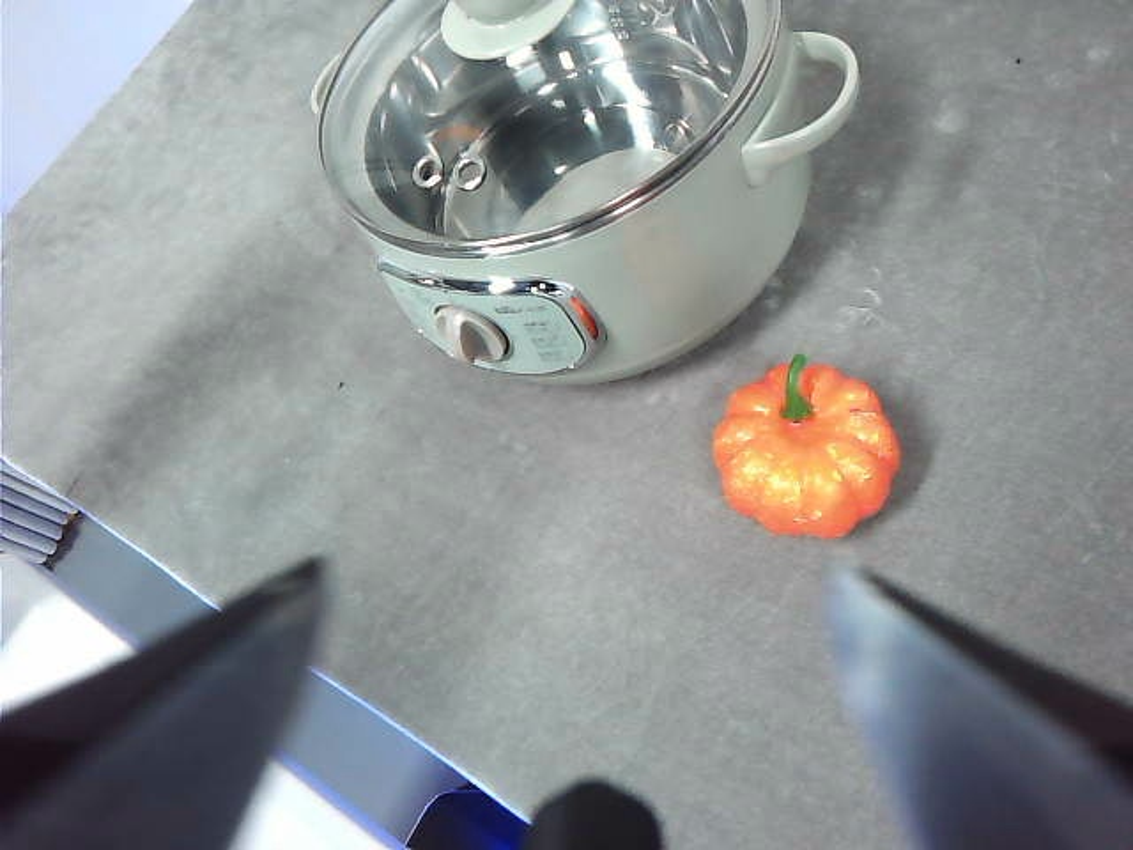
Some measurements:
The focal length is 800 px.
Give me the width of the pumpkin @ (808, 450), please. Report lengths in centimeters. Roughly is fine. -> About 8 cm across.
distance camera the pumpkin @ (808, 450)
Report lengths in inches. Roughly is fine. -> About 14 in.
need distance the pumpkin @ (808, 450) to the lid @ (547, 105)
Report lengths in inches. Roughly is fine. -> Roughly 11 in.
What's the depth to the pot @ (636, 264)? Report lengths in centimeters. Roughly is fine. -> Roughly 36 cm from the viewpoint.
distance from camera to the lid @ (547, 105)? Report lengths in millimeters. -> Its depth is about 509 mm.
